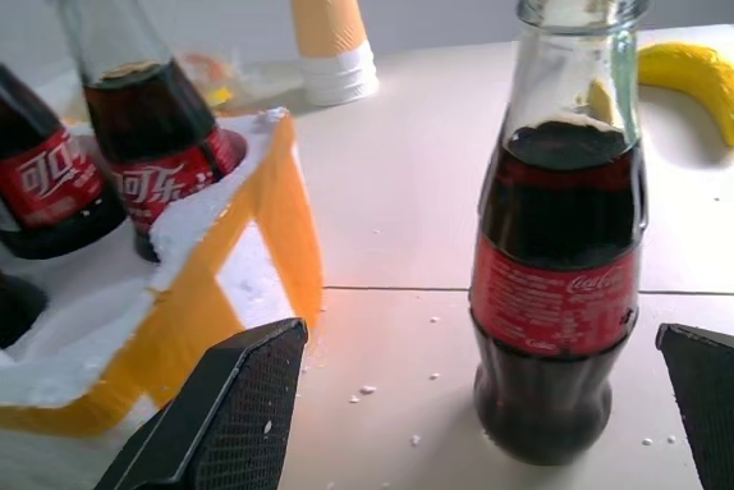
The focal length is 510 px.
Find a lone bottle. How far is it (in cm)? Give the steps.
Pixel: (559, 256)
Opposite edges: (479, 220), (642, 238)
Span in pixels = √((642 − 479)² + (238 − 220)²) = 164 px
True span ≈ 4.6 cm
Distance = focal length × true span ÷ span in pixels = 510 × 4.6 ÷ 164 = 14.3 cm
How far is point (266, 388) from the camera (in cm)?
8.1
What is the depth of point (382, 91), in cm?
49.5
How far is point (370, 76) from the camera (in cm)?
49.7
